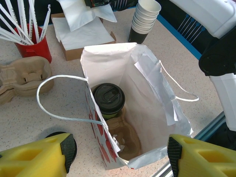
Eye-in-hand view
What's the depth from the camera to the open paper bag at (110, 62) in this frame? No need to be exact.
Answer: Looks like 0.33 m.
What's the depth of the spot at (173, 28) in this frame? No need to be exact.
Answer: Looks like 0.82 m.
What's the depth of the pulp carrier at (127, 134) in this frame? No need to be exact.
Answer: Looks like 0.42 m.
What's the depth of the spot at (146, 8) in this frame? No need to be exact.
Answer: Looks like 0.52 m.
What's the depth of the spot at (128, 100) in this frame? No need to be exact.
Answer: Looks like 0.43 m.
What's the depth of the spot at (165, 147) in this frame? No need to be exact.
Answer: Looks like 0.21 m.
